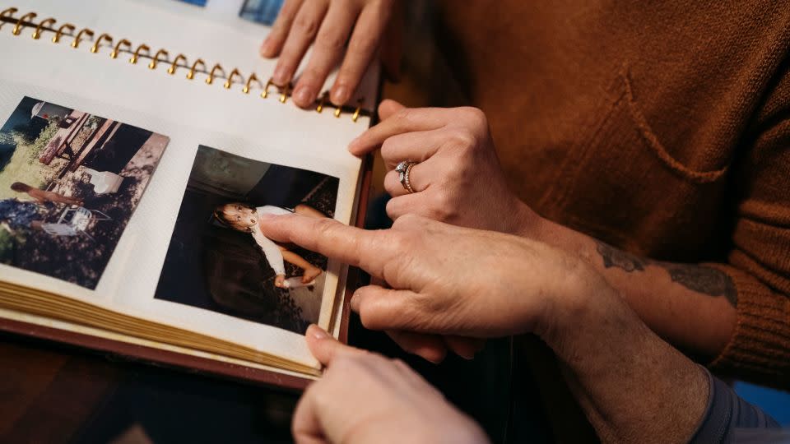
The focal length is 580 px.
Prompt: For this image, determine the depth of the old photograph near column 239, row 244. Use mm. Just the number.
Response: 295

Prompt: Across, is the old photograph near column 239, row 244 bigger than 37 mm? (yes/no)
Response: Yes.

